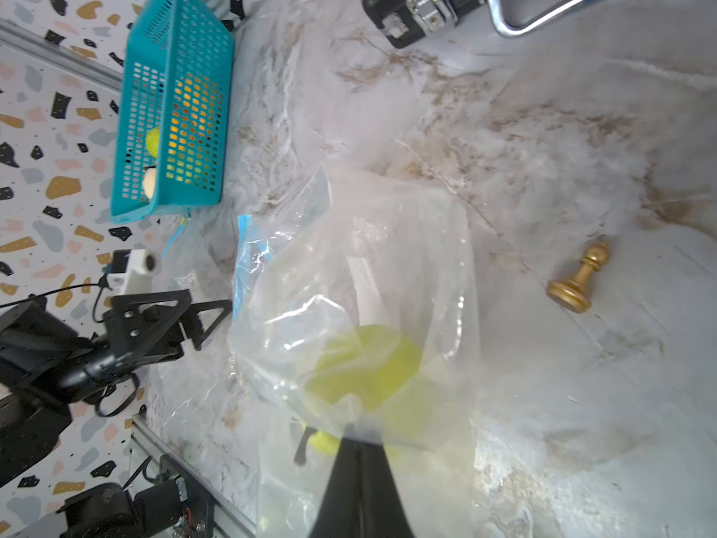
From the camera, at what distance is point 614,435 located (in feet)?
0.58

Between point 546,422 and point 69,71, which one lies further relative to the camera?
point 69,71

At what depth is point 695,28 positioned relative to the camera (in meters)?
0.17

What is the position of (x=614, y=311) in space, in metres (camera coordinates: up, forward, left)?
(-0.024, 0.179, -0.154)

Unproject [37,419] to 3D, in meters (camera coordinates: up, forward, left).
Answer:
(-0.152, 0.332, 0.348)

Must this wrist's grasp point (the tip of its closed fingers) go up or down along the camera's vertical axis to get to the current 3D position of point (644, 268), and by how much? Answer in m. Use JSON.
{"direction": "up", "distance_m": 0.050}

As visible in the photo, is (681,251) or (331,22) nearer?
(681,251)

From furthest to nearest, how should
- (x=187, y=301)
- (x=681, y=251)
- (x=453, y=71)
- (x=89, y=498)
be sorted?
(x=89, y=498) → (x=187, y=301) → (x=453, y=71) → (x=681, y=251)

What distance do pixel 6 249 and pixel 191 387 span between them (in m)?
0.45

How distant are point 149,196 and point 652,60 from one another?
0.67 m

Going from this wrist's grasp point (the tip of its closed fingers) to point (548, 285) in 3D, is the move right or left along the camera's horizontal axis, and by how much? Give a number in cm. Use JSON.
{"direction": "right", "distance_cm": 12.5}

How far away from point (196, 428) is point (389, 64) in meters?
0.58

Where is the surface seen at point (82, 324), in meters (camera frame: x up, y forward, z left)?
(-0.114, 0.665, 0.603)

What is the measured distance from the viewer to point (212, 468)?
0.47 m

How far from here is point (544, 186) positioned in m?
0.21

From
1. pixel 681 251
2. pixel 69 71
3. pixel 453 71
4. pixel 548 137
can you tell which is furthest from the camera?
pixel 69 71

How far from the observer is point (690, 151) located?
16.3 cm

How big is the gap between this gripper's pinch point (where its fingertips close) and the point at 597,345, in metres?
0.17

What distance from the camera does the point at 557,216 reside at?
202mm

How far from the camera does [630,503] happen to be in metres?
0.17

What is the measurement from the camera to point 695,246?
0.523 feet

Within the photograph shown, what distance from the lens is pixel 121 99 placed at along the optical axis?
57.5cm

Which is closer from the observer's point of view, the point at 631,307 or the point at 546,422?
the point at 631,307

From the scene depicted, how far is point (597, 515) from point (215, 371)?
47.7 centimetres

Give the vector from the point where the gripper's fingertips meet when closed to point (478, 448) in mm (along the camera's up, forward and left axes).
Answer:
(-74, 127, -87)

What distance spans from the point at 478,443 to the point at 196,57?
587 millimetres

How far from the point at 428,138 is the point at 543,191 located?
10.7 centimetres
